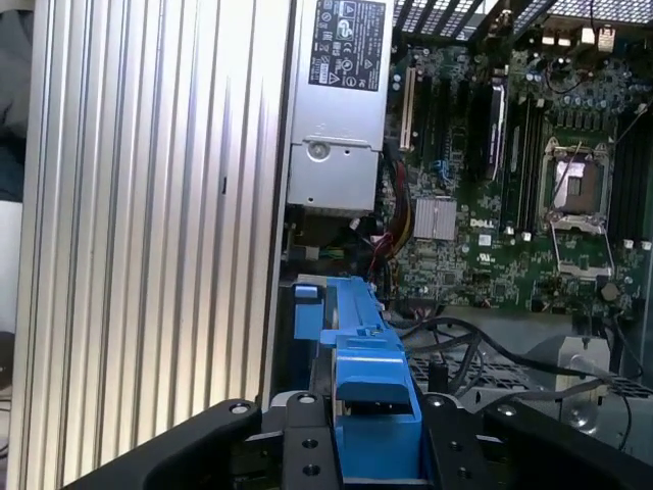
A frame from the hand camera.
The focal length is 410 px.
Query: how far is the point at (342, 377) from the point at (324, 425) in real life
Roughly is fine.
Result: 15 mm
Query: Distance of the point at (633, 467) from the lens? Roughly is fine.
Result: 82 mm
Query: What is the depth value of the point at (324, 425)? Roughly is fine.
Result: 96 mm
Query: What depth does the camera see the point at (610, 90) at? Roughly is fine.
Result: 449 mm
